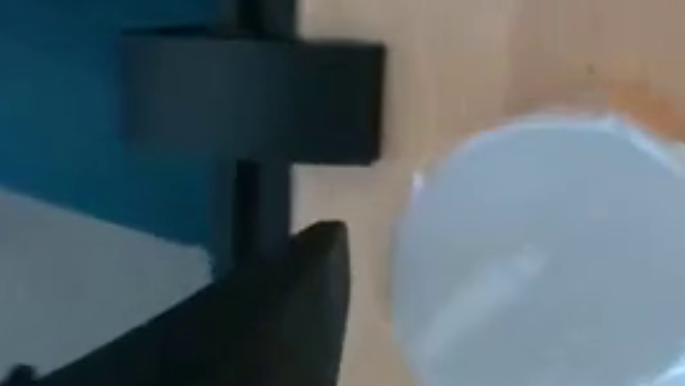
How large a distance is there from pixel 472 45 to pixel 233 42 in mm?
48

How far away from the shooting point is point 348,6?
0.17 meters

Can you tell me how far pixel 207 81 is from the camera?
176 millimetres

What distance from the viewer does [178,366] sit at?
0.234 ft

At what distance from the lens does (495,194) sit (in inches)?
3.73

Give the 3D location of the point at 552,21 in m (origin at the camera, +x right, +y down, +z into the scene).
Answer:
(0.041, -0.033, 0.156)

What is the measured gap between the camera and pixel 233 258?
7.64 inches

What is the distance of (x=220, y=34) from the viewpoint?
17.8 centimetres

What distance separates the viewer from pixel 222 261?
7.72 inches

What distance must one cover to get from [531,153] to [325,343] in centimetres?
3.2

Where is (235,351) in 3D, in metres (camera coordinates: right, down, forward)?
(-0.009, 0.013, 0.075)

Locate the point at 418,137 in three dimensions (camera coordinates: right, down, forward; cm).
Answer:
(1.6, -1.2, 17.2)

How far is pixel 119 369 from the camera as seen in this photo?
7.3 cm

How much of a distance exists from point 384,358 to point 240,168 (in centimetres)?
5.2

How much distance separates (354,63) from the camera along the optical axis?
0.17 meters
